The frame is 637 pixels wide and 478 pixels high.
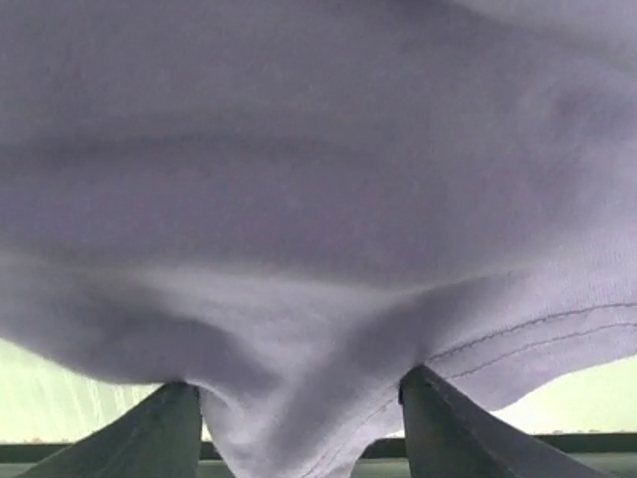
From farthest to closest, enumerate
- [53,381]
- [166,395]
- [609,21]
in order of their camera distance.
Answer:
[53,381] > [166,395] > [609,21]

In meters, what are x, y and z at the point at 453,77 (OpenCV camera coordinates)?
(0.021, -0.025, 0.102)

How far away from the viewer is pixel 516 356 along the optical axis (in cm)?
13.9

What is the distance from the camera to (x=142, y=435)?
96mm

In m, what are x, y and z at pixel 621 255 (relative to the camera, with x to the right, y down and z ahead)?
(0.060, 0.004, 0.123)

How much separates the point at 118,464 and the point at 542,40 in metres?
0.090

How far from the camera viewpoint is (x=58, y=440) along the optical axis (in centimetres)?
16.2

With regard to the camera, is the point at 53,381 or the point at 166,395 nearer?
the point at 166,395

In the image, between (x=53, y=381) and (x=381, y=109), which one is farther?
(x=53, y=381)

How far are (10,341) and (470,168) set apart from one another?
0.332ft

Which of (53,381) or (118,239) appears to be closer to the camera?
(118,239)

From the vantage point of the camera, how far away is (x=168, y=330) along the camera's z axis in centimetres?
12.8

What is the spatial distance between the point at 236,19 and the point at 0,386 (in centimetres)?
10.8

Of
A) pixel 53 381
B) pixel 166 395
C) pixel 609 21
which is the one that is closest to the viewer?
pixel 609 21

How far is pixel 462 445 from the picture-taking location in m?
0.091

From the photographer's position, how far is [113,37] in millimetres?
92

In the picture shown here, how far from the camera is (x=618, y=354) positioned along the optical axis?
14.1 centimetres

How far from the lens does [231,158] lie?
105 mm

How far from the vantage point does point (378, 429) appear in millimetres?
157

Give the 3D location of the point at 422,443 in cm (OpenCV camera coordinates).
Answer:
(2.1, 4.1, 12.1)

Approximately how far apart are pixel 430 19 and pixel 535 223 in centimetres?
4.2

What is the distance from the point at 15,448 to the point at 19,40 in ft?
0.399

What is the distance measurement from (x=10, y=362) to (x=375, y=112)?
0.101 metres
